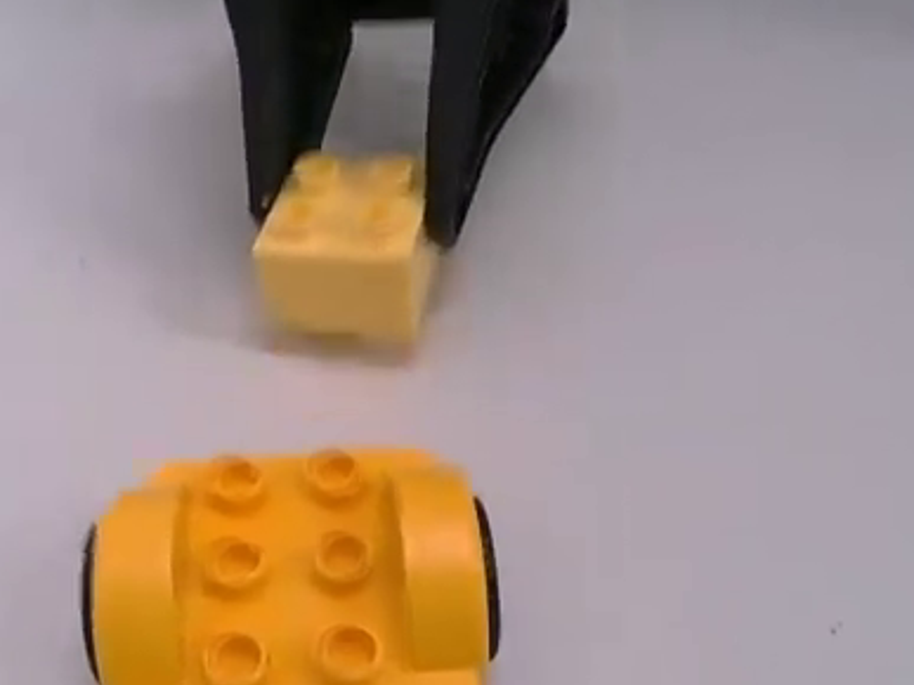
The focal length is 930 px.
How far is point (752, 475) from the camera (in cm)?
18.0
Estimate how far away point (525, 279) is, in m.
0.219
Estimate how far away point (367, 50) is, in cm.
29.2
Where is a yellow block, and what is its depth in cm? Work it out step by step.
Location: (345, 261)
Edges: (332, 335), (360, 162)
Span in the image = sqrt((360 - 332)**2 + (335 - 162)**2) = 175 px
Physical span ~ 3.7 cm
Depth = focal length * physical span / span in the image = 930 * 3.7 / 175 = 19.7 cm
